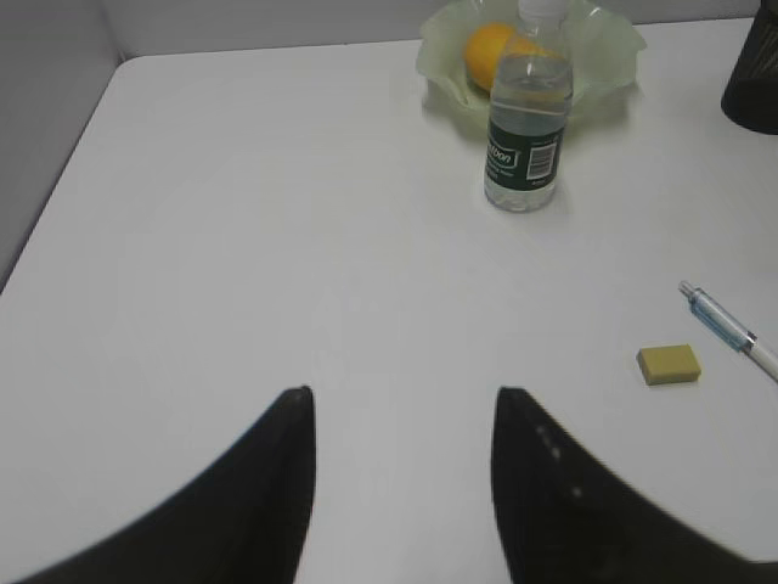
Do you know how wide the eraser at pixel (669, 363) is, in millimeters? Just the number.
25
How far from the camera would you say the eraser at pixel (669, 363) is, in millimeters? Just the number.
382
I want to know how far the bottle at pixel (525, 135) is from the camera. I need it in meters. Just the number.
0.437
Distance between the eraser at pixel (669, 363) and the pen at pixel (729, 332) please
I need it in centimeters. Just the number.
5.4
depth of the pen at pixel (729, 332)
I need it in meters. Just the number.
0.400
